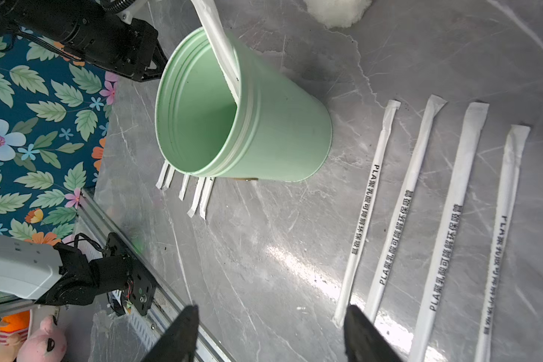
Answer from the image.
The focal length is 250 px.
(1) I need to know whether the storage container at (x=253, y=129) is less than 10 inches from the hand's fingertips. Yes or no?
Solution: yes
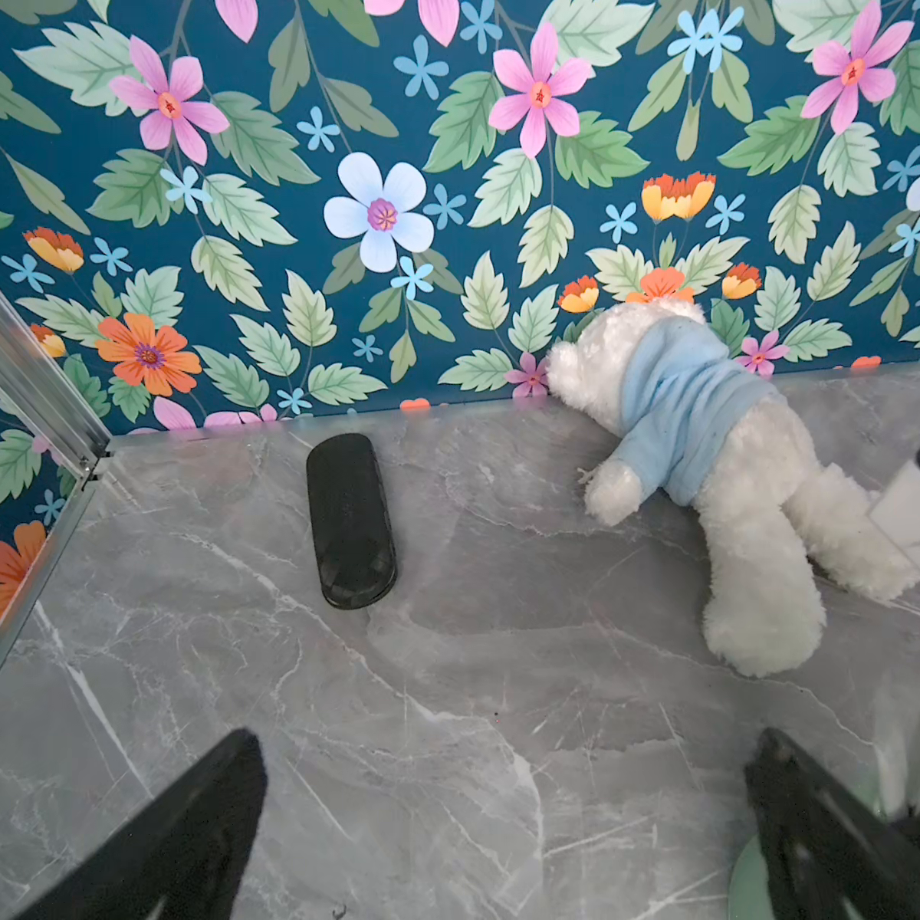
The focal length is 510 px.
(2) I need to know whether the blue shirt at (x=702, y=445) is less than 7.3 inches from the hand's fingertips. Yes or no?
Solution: no
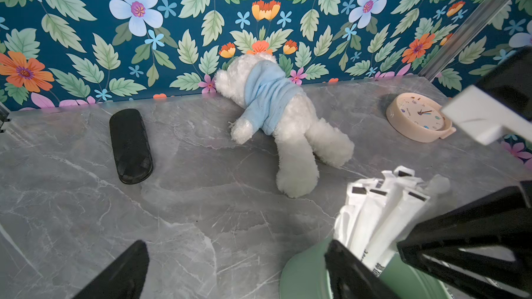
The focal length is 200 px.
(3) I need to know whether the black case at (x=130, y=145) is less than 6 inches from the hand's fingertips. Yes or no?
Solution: no
